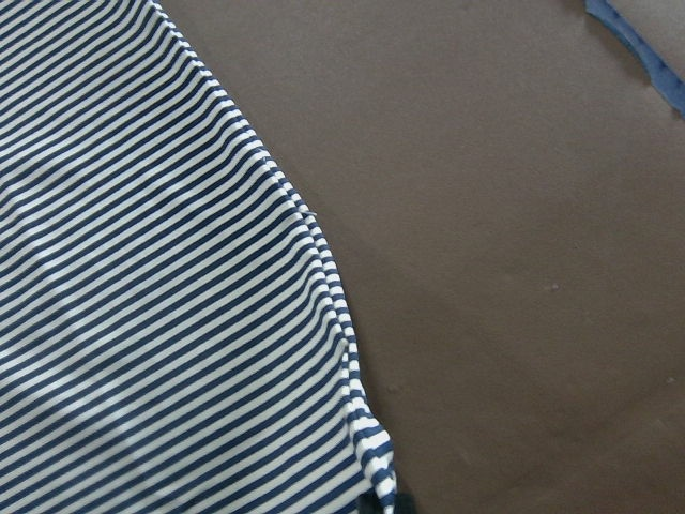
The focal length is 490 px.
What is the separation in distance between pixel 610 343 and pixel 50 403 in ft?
0.78

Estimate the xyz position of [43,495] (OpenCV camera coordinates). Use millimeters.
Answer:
(-129, 103, 211)

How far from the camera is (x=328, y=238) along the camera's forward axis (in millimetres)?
216

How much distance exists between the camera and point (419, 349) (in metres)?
0.20

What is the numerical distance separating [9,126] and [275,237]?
154mm

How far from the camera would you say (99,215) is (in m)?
0.23

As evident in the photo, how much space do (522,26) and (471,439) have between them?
17.8 centimetres

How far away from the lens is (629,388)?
19.0 cm

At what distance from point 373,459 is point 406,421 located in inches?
1.34

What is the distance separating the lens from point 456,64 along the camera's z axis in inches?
8.68

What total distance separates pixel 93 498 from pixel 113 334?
0.07 metres

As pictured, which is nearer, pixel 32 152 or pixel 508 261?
pixel 508 261

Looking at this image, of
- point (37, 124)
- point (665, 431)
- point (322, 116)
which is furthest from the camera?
point (37, 124)

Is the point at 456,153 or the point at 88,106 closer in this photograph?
the point at 456,153

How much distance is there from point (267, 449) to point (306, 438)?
17 millimetres

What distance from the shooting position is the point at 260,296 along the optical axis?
0.21m

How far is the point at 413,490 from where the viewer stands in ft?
0.64

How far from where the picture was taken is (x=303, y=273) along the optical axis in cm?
21.1

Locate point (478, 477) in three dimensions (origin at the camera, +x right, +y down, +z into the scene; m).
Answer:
(0.053, 0.086, 0.193)

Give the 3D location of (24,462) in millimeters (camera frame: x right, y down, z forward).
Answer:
(-140, 90, 215)

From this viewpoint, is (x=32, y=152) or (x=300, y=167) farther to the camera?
(x=32, y=152)

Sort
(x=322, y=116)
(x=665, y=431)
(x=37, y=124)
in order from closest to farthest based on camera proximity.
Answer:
(x=665, y=431) → (x=322, y=116) → (x=37, y=124)

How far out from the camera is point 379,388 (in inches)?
8.01
